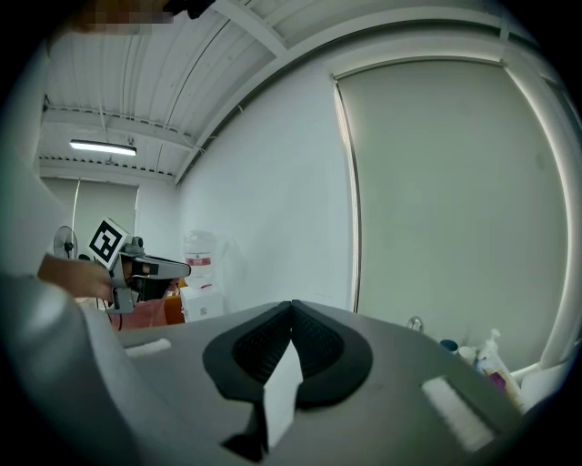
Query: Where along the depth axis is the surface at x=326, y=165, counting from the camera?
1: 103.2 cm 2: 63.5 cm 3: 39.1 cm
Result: 2
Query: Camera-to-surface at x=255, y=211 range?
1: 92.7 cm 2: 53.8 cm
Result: 1
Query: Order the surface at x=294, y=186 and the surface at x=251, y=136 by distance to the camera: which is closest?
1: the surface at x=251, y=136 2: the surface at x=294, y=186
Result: 2
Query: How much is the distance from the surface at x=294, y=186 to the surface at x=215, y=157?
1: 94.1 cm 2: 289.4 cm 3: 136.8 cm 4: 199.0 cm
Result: 3
